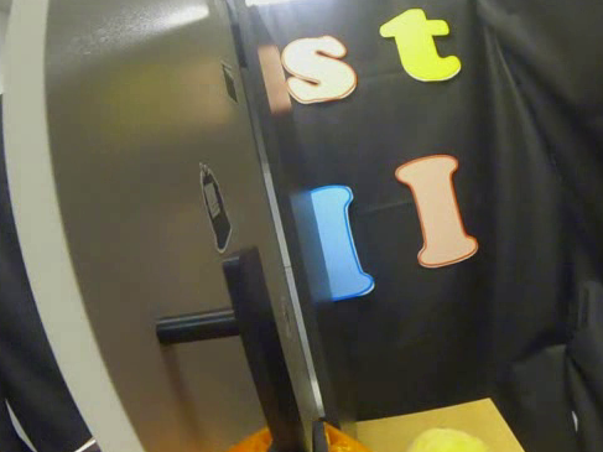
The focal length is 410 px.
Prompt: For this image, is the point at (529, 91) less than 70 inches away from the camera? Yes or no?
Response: Yes

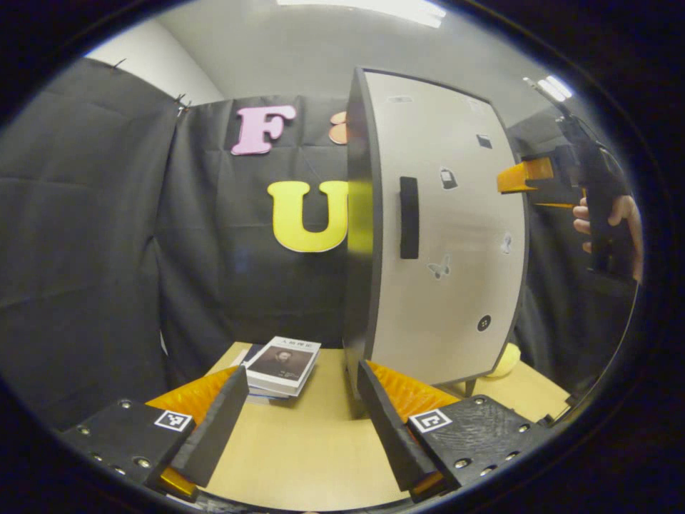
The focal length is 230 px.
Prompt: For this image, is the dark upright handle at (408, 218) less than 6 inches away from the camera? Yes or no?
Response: No

